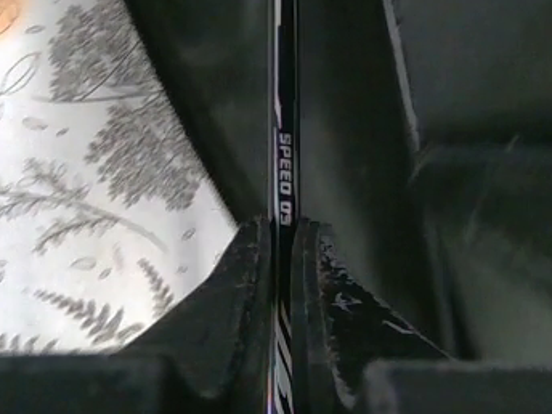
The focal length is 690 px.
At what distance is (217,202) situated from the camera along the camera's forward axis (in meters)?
0.283

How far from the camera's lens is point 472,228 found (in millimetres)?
108

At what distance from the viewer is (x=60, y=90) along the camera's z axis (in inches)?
10.82

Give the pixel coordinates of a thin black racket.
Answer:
(281, 79)

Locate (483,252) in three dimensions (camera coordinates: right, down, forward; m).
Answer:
(0.033, 0.007, 0.109)

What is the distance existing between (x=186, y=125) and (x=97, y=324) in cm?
8.9

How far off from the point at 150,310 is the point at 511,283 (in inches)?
7.88

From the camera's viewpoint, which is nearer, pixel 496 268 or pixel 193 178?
pixel 496 268

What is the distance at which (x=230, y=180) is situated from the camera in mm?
281

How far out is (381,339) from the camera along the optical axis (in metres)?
0.084

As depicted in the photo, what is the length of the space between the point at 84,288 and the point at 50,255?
0.74 inches

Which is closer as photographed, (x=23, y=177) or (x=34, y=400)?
(x=34, y=400)

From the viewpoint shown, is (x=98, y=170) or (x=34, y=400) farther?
(x=98, y=170)

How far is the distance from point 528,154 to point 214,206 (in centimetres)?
19.5

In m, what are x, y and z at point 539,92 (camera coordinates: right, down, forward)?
(0.036, -0.016, 0.093)

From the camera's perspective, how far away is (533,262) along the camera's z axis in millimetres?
106

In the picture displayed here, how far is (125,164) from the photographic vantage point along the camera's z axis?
28.0 cm

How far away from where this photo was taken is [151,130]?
0.278 meters
